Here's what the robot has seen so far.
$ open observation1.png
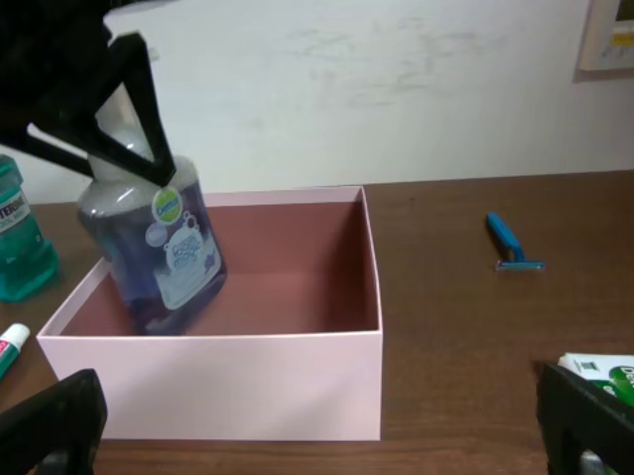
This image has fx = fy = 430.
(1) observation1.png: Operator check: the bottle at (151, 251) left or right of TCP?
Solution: left
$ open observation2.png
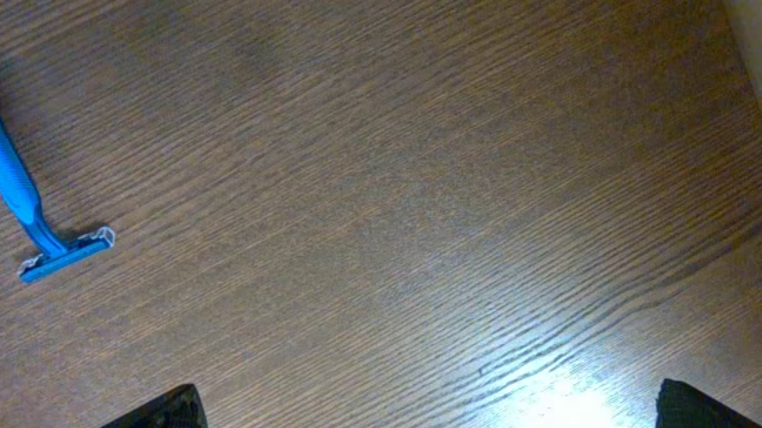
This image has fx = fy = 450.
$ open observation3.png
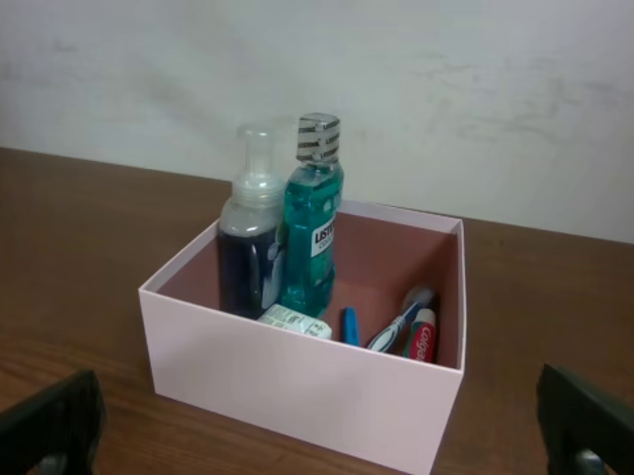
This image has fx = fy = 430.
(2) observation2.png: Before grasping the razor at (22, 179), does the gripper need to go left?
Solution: yes
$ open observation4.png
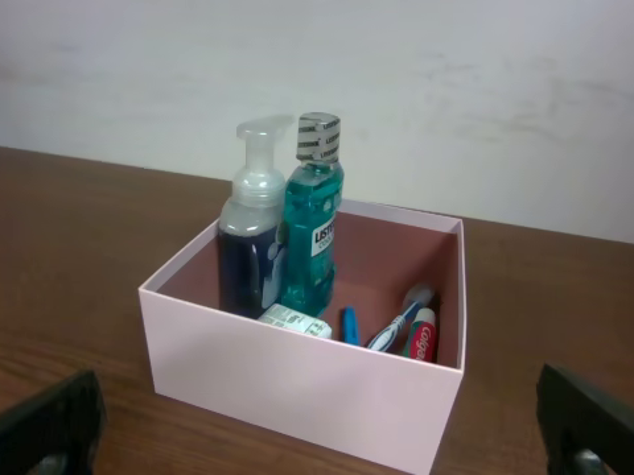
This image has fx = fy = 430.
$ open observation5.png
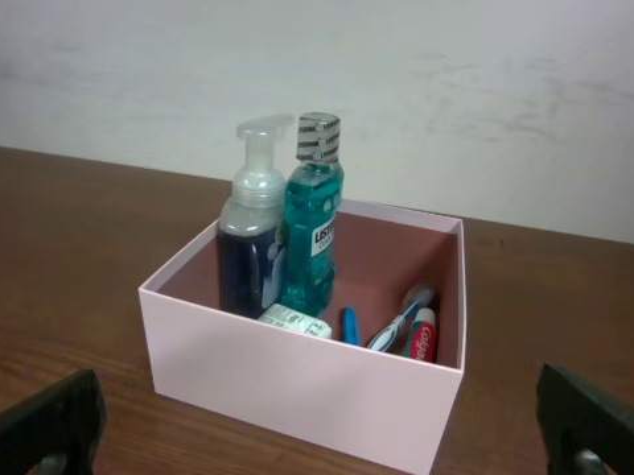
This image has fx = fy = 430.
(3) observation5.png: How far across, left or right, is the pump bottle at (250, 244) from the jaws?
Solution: left by 46 mm
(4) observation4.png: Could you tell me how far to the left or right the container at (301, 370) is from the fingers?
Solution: left by 5 mm
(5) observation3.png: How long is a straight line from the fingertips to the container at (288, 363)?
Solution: 156 mm
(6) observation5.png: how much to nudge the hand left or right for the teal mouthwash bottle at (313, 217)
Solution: right by 2 mm
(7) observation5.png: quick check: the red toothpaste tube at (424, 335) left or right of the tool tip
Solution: right
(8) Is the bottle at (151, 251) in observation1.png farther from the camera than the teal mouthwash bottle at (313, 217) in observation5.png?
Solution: no
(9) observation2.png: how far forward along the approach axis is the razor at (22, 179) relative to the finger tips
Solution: 120 mm
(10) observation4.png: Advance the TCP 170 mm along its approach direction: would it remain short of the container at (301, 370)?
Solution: no
